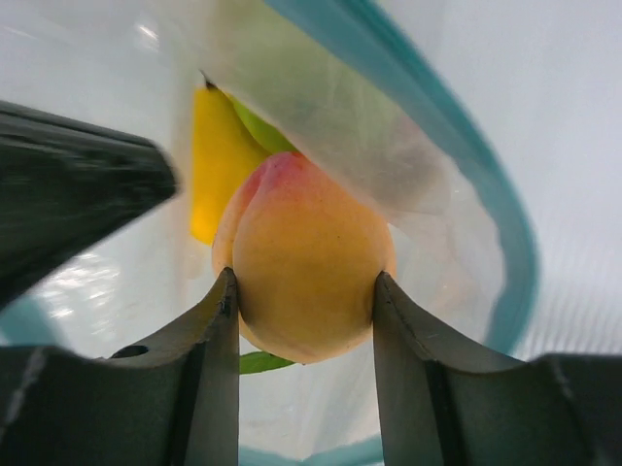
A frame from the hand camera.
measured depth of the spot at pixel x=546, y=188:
31.3 centimeters.
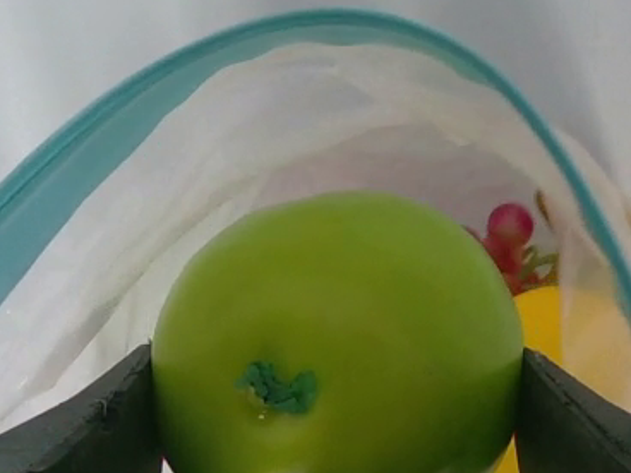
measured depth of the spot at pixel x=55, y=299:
35.8 centimeters.
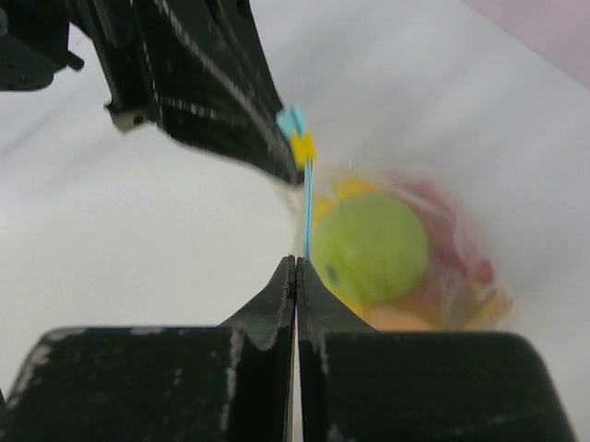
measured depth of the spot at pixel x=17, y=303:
44.5 centimeters.
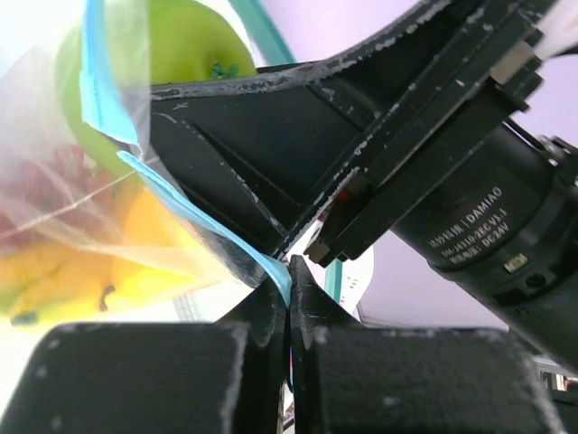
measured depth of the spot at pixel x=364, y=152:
9.5 centimeters.
